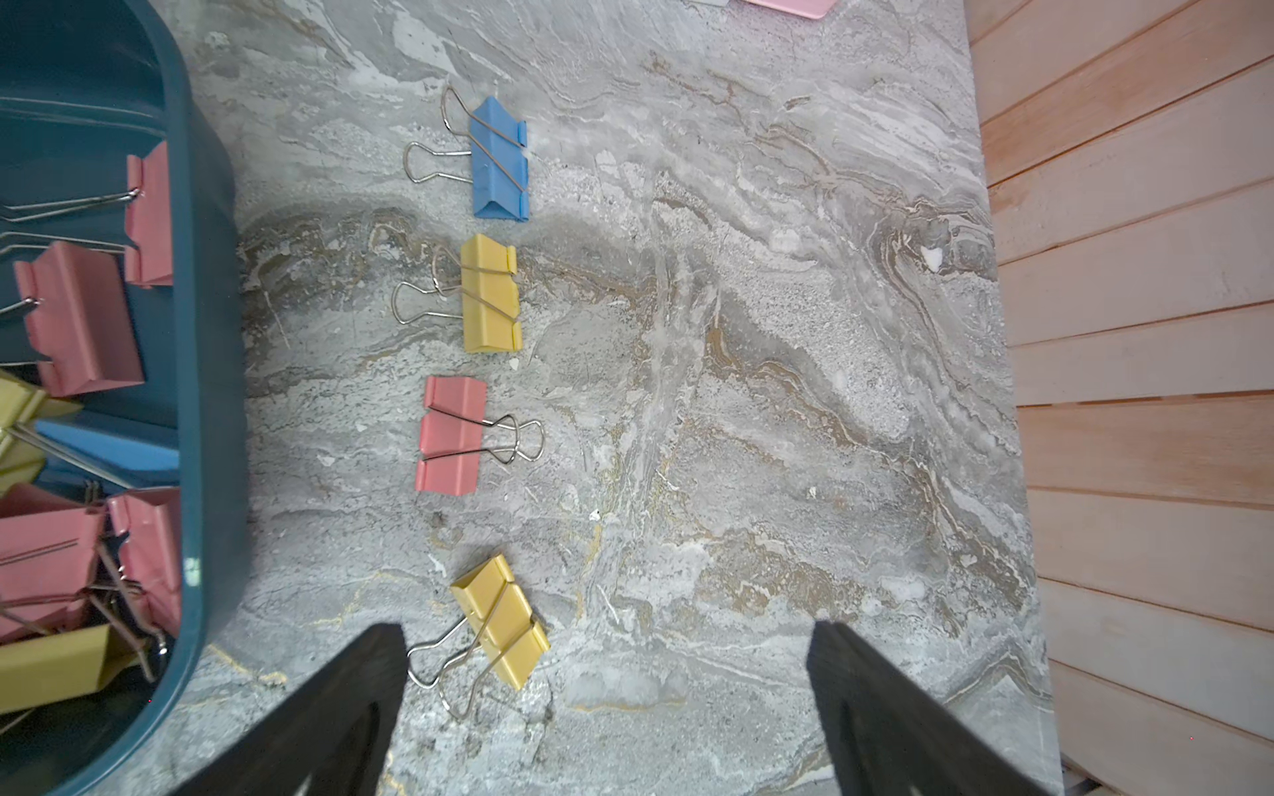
Input: Working rightmost-first in the camera view, which should be grasped before the other, the pink clip at <148, 213> or the yellow clip at <488, 261>?
Output: the yellow clip
Input: Sweeping the pink clip at <148, 213> closer to the yellow clip at <488, 261>: fingers go on which side of the pink clip at <148, 213>, right or left, in the camera view?
Output: left
